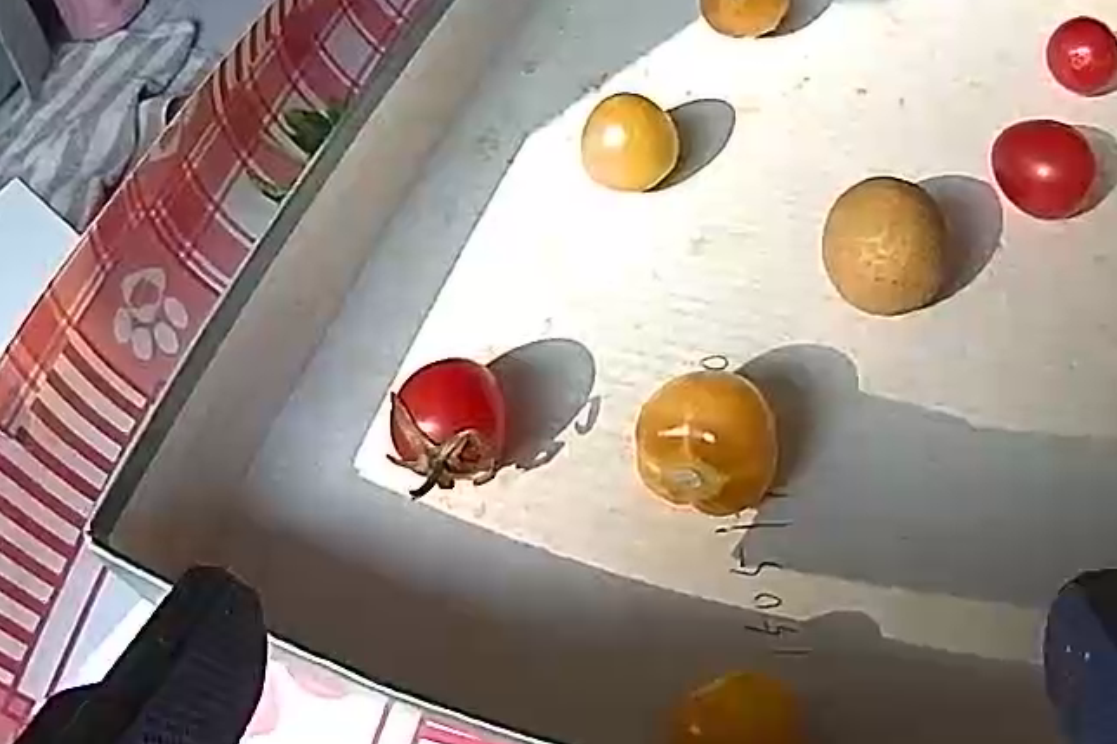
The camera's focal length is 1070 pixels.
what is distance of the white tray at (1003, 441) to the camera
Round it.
20cm.

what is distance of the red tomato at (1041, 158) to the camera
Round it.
22cm.

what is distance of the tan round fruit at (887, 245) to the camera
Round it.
20cm.

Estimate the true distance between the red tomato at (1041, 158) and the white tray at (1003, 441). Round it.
6cm.

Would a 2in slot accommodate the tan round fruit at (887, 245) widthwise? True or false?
True.

